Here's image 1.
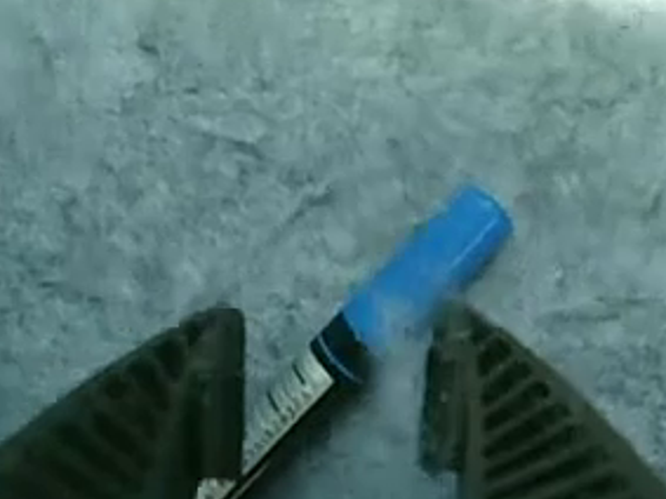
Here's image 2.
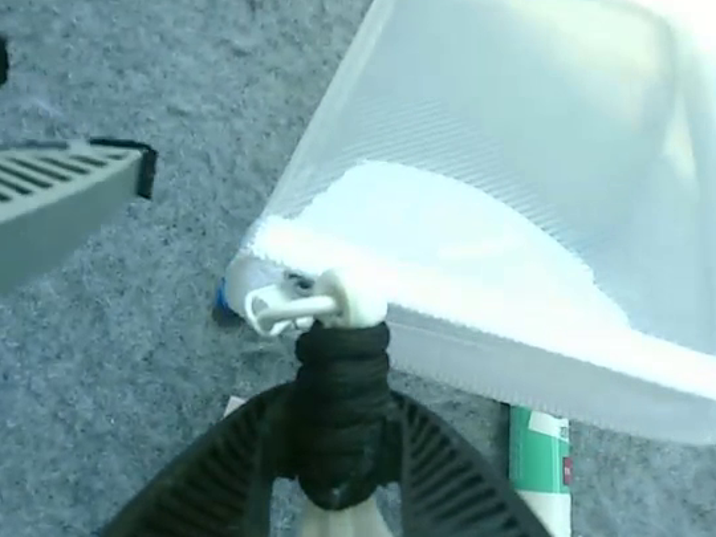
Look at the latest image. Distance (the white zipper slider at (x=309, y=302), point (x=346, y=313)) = 8 mm
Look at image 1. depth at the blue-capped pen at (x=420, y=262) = 148 mm
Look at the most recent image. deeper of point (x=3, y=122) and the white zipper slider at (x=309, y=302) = point (x=3, y=122)
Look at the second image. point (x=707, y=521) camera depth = 203 mm
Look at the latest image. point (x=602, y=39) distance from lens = 256 mm
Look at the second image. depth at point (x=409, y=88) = 243 mm
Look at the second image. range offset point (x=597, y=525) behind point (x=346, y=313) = 94 mm
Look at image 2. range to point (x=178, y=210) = 233 mm
